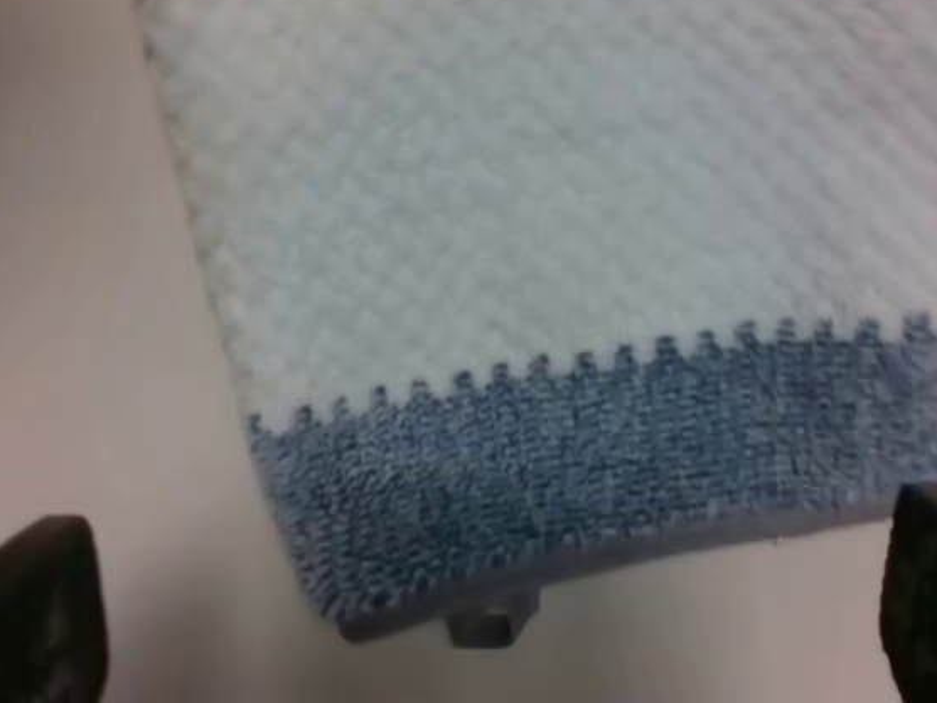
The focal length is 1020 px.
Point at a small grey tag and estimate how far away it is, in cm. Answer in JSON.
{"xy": [491, 622], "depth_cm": 23.7}
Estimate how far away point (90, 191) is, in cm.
20.7
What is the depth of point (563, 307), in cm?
19.2
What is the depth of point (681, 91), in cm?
18.2
